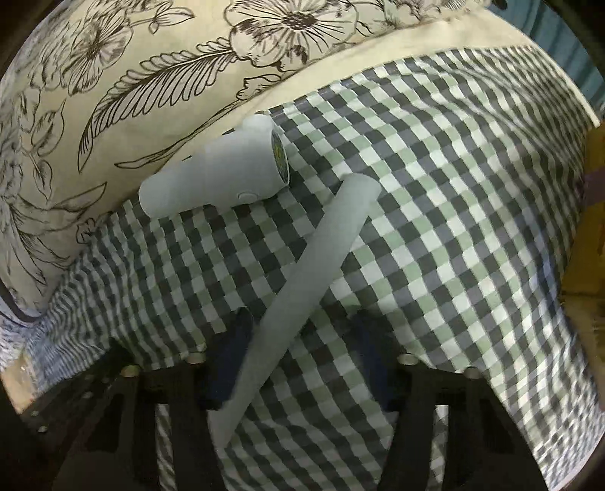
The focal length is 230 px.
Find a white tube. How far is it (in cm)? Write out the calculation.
Position in the image: (331, 243)
Opposite edges: (273, 300), (306, 320)
Size in pixels = √((306 − 273)² + (320 − 300)²) = 39 px
Actual size ≈ 2.0 cm
Distance = focal length × actual size ÷ size in pixels = 230 × 2.0 ÷ 39 = 11.8 cm
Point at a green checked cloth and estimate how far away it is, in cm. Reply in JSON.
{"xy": [471, 140], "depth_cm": 11.1}
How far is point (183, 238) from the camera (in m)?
0.146
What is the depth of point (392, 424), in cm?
10.2
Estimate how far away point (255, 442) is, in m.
0.117
